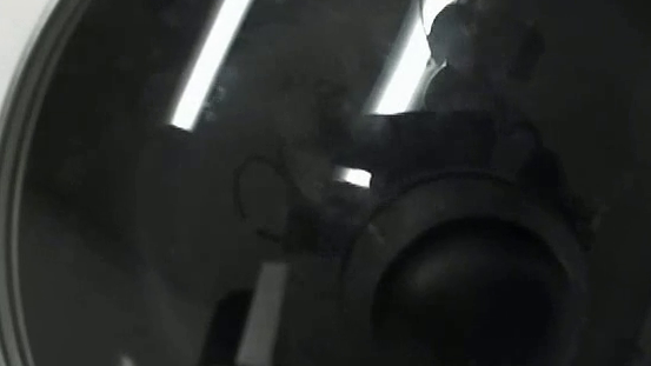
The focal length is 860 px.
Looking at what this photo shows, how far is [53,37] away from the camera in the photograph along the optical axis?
9.28 inches

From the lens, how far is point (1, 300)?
0.818ft

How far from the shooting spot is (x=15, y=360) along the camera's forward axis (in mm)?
251

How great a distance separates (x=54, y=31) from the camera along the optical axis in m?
0.236
